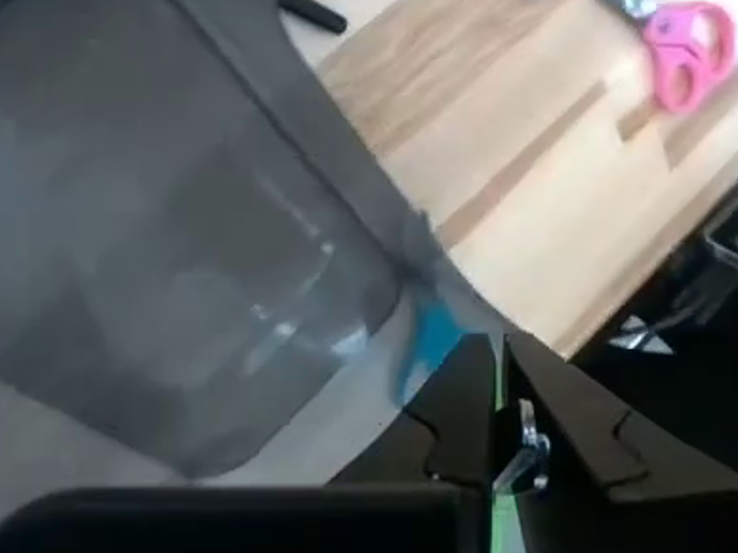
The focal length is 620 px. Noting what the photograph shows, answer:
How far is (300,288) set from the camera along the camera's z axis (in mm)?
249

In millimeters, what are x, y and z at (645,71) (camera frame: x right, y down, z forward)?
(138, -103, 291)

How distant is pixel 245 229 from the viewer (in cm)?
22.7

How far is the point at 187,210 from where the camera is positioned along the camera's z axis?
215 mm

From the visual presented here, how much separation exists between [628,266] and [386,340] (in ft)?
0.548

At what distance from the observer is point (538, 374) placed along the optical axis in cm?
8.4

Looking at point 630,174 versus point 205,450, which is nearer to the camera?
point 205,450

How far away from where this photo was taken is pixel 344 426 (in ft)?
0.959

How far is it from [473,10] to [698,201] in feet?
0.712

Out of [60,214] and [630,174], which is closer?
[60,214]

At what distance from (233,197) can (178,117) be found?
0.107ft

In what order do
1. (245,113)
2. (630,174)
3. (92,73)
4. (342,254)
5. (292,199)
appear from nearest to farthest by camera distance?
(92,73) < (245,113) < (292,199) < (342,254) < (630,174)

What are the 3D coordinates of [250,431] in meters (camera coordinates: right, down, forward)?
(-0.048, 0.065, 0.267)

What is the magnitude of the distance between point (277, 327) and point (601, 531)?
203 millimetres

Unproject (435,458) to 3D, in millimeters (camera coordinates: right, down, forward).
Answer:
(7, 18, 63)

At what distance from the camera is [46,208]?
195 mm

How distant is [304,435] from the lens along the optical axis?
0.928ft

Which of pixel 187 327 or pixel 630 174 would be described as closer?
pixel 187 327

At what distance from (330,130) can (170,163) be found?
0.185 feet

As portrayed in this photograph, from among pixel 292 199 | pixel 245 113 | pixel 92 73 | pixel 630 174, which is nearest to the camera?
pixel 92 73

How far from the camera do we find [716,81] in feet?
1.040

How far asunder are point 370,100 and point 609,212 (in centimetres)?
16.4

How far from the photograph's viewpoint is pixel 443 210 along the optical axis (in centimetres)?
26.8
